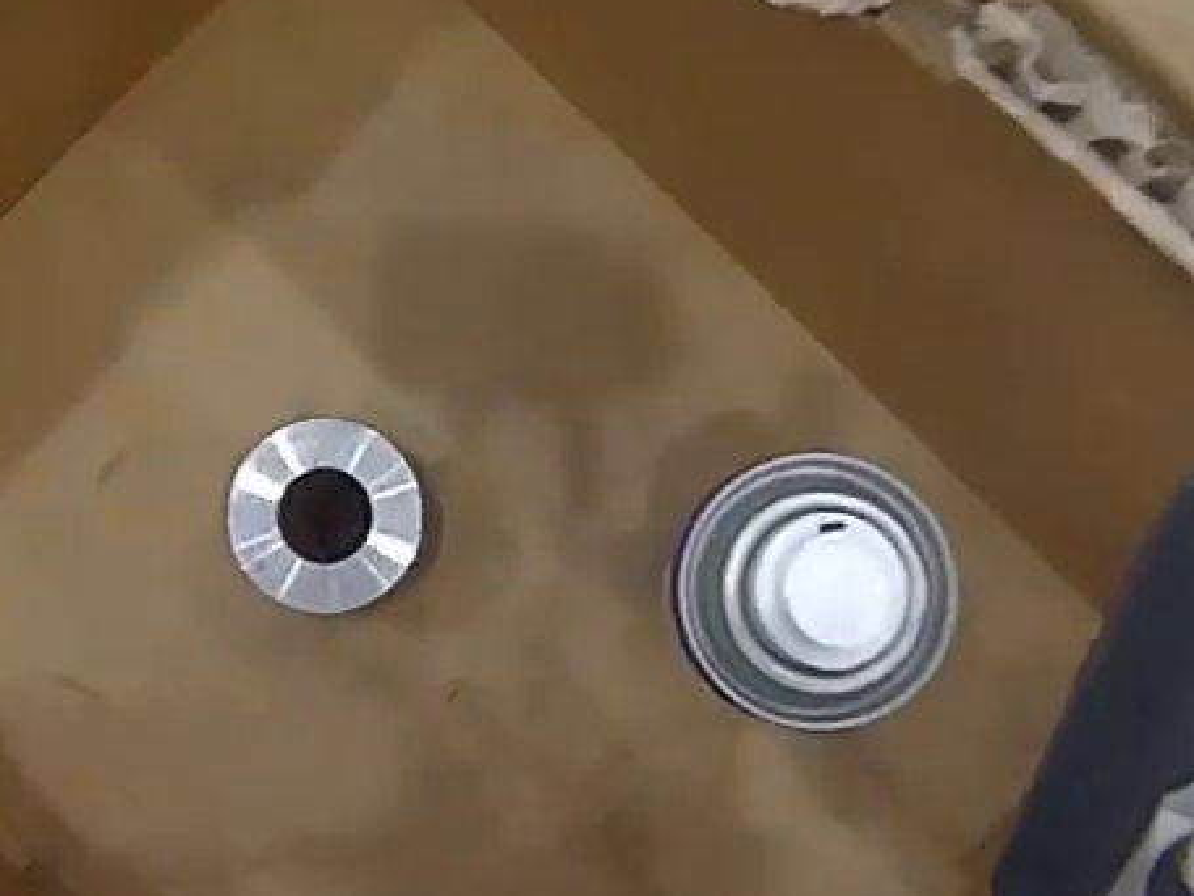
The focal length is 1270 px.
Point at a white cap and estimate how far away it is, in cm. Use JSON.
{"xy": [833, 577], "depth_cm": 27.4}
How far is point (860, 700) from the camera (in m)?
0.275
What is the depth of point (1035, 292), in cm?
18.8
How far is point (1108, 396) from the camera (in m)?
0.195
